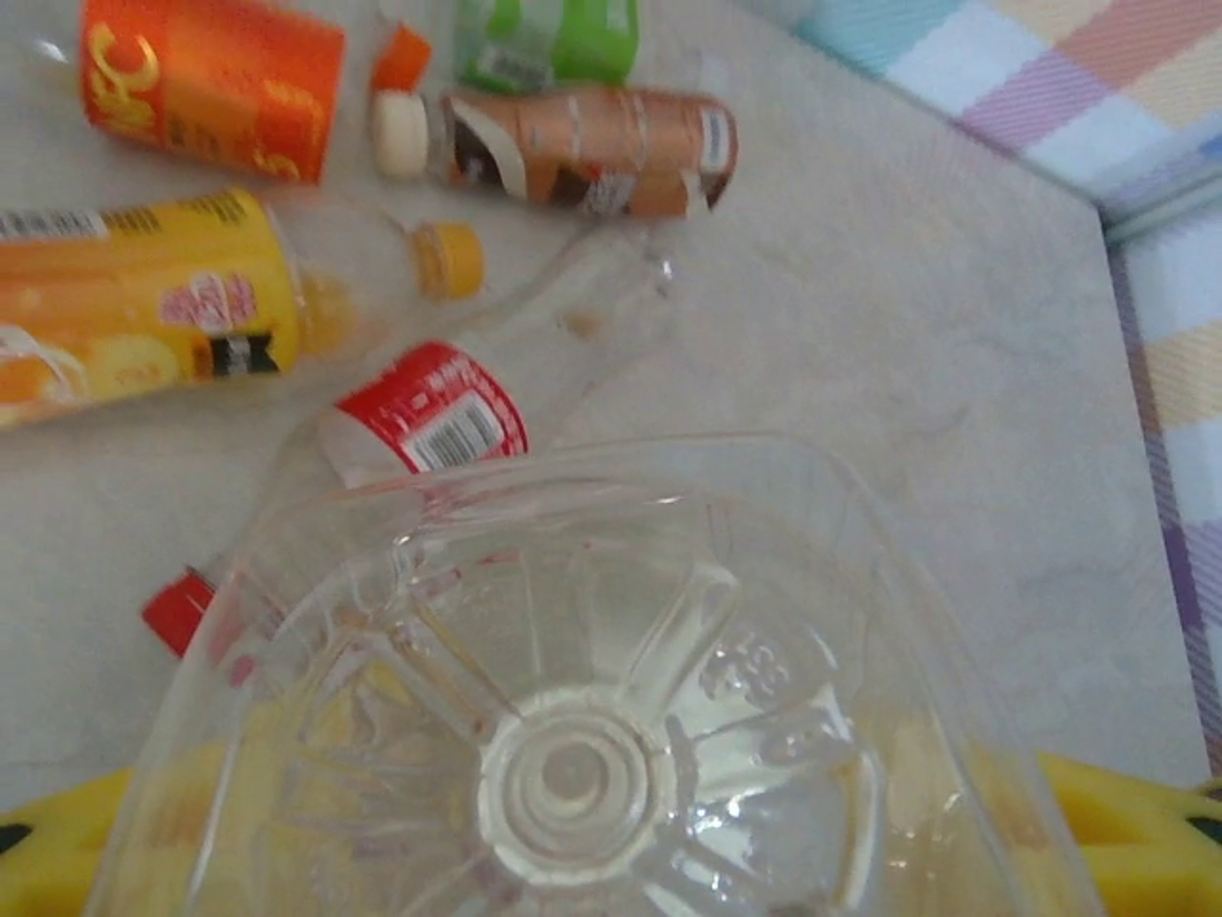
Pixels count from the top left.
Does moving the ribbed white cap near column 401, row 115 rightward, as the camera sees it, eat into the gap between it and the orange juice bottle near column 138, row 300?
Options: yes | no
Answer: no
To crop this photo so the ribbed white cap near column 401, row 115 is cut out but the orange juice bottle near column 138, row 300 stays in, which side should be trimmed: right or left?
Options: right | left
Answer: right
